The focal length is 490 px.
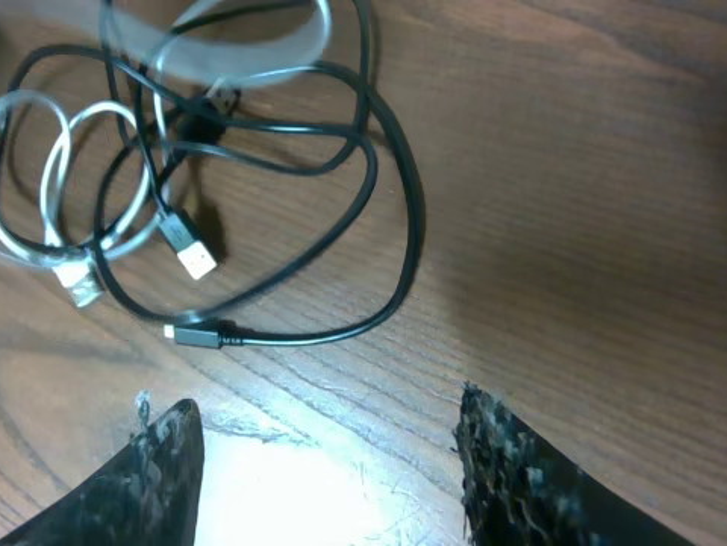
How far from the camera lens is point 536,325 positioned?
7.42 inches

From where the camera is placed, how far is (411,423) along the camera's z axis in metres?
0.192

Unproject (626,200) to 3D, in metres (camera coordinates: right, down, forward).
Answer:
(0.096, -0.026, 0.188)

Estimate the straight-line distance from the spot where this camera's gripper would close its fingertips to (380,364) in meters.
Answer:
0.104

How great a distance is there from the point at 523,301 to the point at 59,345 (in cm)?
21.2

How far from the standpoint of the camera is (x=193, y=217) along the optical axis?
221mm

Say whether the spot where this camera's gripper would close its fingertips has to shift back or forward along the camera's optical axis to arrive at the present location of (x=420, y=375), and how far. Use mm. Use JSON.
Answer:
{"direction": "forward", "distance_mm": 99}

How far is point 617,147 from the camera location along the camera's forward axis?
19.1 cm

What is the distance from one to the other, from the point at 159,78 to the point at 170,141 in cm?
3.7

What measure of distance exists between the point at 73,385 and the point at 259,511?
0.108 m

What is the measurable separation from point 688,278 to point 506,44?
0.366 ft

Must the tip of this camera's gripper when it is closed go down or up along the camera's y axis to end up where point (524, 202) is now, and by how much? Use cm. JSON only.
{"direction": "up", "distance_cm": 6.2}

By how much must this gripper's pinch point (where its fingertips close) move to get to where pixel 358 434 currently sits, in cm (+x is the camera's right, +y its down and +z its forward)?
(0.7, 2.9, 10.1)

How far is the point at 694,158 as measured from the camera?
0.609 ft

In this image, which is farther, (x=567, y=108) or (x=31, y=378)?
(x=31, y=378)

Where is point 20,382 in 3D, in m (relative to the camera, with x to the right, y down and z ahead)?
(-0.171, 0.055, 0.228)

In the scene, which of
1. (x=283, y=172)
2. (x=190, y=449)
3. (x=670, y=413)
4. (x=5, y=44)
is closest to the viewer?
(x=190, y=449)

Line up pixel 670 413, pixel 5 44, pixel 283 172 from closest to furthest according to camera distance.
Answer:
1. pixel 670 413
2. pixel 283 172
3. pixel 5 44

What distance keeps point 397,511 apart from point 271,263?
0.111m

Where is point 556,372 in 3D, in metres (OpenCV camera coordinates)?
(0.070, 0.036, 0.185)

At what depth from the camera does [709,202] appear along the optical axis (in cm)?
18.3

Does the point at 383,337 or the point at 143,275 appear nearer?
the point at 383,337

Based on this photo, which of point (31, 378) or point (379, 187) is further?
point (31, 378)

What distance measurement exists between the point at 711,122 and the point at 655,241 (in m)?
0.047

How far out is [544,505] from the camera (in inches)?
2.50

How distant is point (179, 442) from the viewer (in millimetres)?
77

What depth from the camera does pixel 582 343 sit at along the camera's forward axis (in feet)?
0.606
